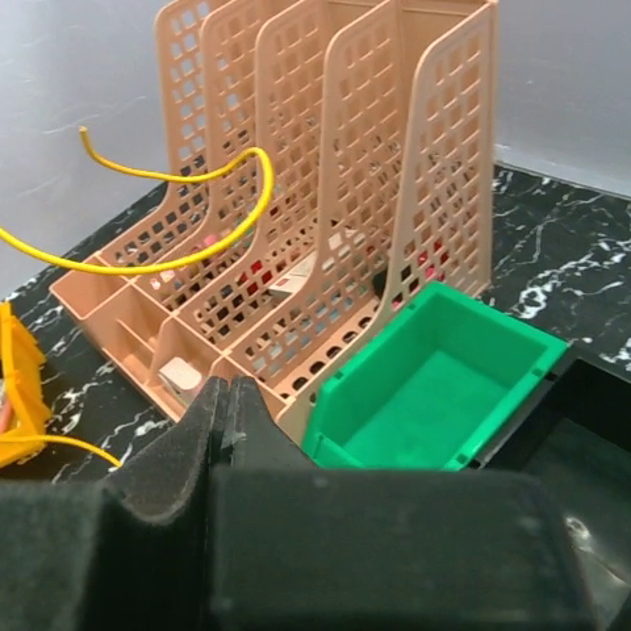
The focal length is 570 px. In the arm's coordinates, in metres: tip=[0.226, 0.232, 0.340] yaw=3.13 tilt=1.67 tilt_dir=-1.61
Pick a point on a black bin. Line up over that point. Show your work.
Black bin: pixel (621, 460)
Where the gripper would land: below the image
Offset right in the image ≈ 0.199 m
Offset up in the image ≈ 0.131 m
Image right, in the arm's axes = (cos(yaw), sin(yaw)) = (cos(3.13), sin(3.13)) = (-1.000, 0.012)
Image up, in the arm's axes = (-sin(yaw), cos(yaw)) = (-0.012, -1.000)
Move = offset right * image right + offset up * image up = 0.199 * (-1.000, 0.012) + 0.131 * (-0.012, -1.000) = (-0.201, -0.129) m
Goal = tip + move = (0.226, 0.232) + (-0.201, -0.129) = (0.025, 0.103) m
Length of the move = sqrt((-0.201)^2 + (-0.129)^2) = 0.239 m
Lined up to begin with (within 0.02 m)? 0.239 >= 0.02, so no
